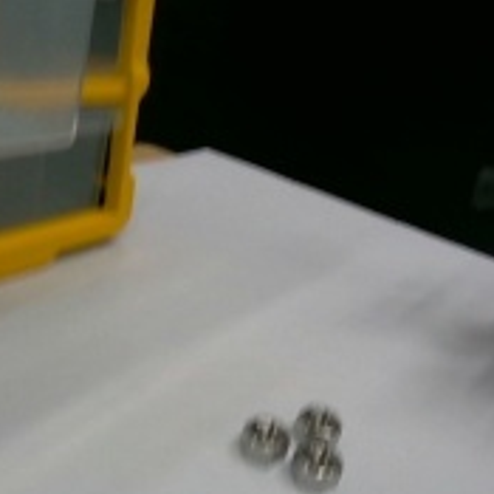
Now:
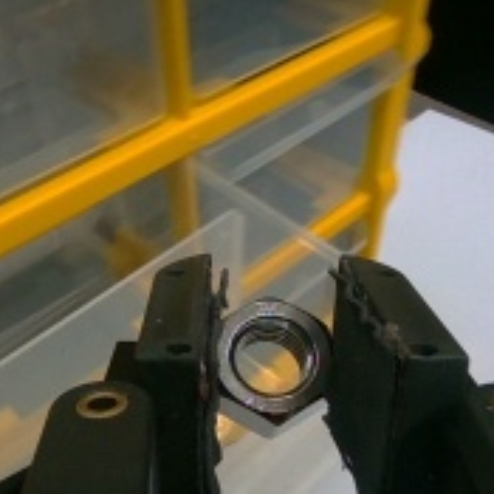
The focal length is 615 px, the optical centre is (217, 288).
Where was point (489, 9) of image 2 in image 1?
[256, 97]
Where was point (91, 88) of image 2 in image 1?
out of view
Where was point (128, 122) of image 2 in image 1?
out of view
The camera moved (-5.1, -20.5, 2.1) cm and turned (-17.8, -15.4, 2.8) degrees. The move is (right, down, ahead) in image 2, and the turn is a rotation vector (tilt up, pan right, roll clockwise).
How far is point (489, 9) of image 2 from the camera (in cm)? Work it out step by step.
Match in image 1: (256, 97)
Lens distortion: small
Without the rotation = (256, 97) rotated by (17.8, 15.4, -2.8) degrees = (436, -172)
Shift in y = -172 − 9 = -181 px
Pixels from centre = -172 − 288 = -460 px
Depth = (focal length × move down − pixels from centre × move ahead) / shift = (615 × (-20.5) − (-460) × 2.1) / (-181) = (-12607.5 − (-966)) / (-181) = -11641.5 / (-181) = 64.3 cm
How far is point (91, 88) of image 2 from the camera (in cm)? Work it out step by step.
Match in image 1: out of view, so can't triangulate
Depth by eye ≈ 18.8 cm
